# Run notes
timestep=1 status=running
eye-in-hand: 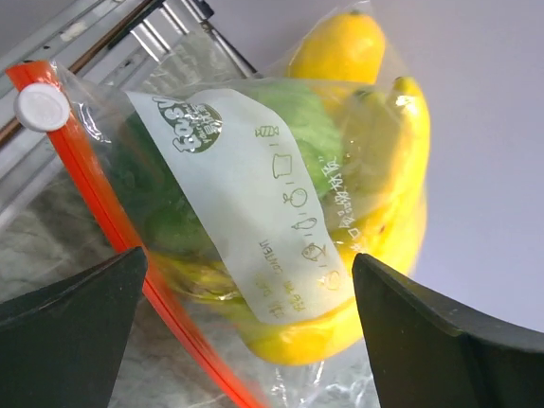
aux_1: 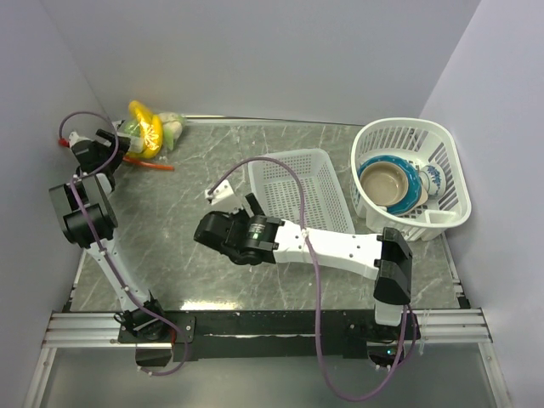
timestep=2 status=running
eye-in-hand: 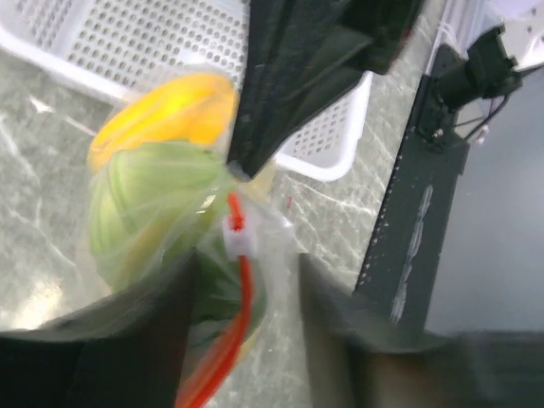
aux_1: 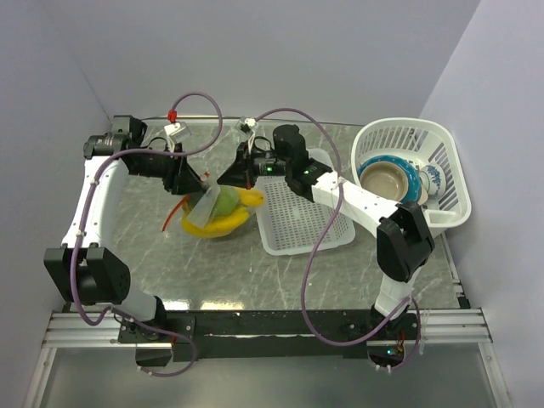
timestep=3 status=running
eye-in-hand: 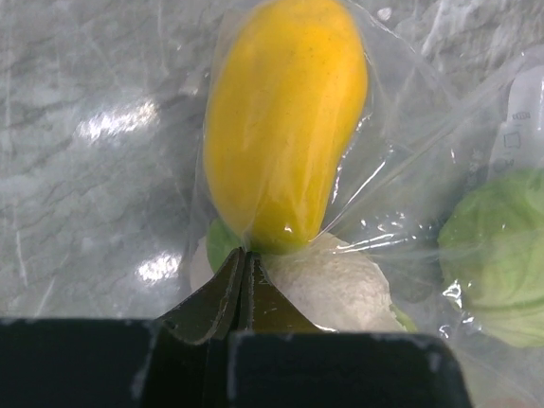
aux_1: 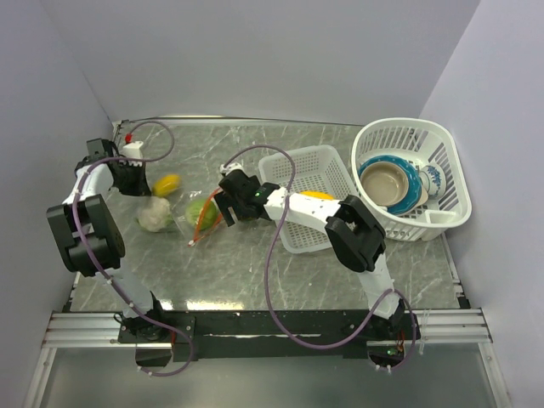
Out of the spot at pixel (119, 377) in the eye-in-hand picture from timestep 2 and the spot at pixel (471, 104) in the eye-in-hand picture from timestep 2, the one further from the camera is the spot at pixel (471, 104) in the eye-in-hand picture from timestep 2.
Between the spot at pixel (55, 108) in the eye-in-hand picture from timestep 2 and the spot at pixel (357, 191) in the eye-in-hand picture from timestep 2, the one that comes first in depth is the spot at pixel (55, 108) in the eye-in-hand picture from timestep 2.
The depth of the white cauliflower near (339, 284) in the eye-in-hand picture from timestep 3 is 16.0 centimeters.
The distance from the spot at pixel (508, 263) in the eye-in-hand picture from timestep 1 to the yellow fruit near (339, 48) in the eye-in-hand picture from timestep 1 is 32.9 centimeters.
